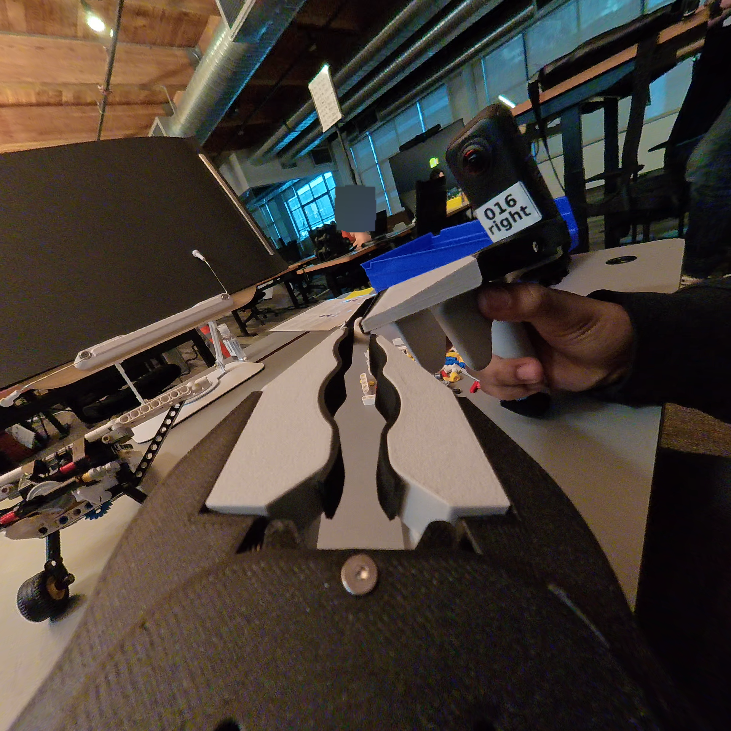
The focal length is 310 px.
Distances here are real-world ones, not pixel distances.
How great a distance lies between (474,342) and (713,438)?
1.174 m

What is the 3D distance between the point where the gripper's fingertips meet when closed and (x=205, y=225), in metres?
0.502

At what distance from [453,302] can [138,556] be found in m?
0.150

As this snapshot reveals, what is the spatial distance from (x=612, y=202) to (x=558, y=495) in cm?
211.3

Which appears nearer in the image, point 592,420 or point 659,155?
point 592,420

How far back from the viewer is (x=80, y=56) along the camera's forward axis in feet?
10.250

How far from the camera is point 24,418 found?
145.2cm

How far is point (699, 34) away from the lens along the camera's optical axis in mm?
1007

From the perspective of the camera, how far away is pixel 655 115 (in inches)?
162.50

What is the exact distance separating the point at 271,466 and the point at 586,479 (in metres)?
0.185

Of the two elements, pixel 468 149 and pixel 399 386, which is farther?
pixel 468 149

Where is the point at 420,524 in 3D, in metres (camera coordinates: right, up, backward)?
(0.013, -0.037, -0.071)

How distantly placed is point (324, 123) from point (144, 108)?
11.126ft

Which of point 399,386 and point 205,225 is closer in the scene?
point 399,386

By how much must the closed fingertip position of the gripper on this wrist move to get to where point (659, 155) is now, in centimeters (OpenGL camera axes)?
(344.3, 245.1, -344.2)

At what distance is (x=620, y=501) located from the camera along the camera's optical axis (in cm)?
15.9

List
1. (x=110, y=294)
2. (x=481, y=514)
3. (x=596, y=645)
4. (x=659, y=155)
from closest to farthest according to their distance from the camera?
(x=596, y=645), (x=481, y=514), (x=110, y=294), (x=659, y=155)

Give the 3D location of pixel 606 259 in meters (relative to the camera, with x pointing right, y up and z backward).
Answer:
(0.365, 0.160, -0.464)

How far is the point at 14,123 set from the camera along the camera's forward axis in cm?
359.8

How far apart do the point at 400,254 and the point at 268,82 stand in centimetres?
560.8

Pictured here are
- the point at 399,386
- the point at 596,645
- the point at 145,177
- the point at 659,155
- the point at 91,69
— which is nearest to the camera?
the point at 596,645

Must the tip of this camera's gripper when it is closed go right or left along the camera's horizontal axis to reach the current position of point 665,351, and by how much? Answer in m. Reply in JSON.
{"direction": "right", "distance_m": 0.185}

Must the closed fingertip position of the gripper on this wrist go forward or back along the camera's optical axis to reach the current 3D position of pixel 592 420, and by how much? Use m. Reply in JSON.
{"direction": "forward", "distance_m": 0.058}

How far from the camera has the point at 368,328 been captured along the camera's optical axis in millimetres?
142

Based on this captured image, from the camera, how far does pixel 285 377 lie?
104 mm

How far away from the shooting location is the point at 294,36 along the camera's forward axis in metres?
3.776

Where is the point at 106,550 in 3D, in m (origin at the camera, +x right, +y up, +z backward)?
(-0.221, -0.158, -0.262)
